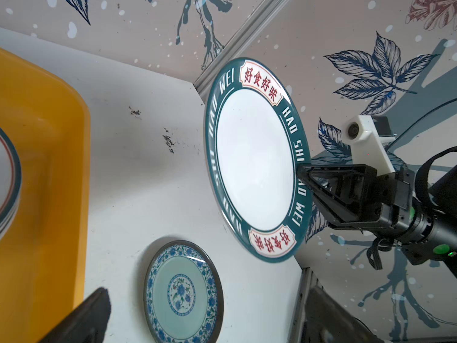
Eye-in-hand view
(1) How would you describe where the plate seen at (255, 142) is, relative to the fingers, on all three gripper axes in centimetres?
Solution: right: 5.1; up: 2.5; forward: 13.7
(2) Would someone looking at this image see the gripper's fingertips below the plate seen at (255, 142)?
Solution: yes
